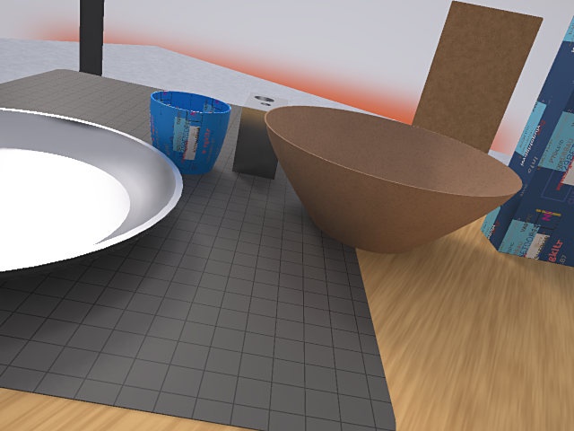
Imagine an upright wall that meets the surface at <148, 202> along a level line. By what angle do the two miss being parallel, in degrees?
61°.
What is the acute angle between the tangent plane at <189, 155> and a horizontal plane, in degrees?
78°.
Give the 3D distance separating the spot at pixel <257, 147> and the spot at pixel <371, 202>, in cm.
15.5 centimeters.
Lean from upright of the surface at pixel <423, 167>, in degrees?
36°.
